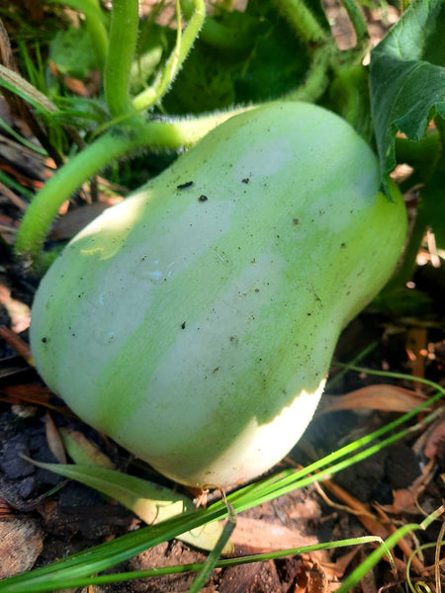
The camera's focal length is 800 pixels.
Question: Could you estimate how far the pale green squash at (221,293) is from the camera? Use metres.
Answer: 0.380 metres

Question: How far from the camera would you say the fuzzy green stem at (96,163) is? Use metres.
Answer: 0.444 metres

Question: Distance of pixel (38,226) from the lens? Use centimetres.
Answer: 44.3 centimetres

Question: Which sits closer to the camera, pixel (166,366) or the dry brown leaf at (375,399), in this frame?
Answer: pixel (166,366)

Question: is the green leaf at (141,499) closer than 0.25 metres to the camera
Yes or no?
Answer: no

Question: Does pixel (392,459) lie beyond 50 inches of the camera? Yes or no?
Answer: no

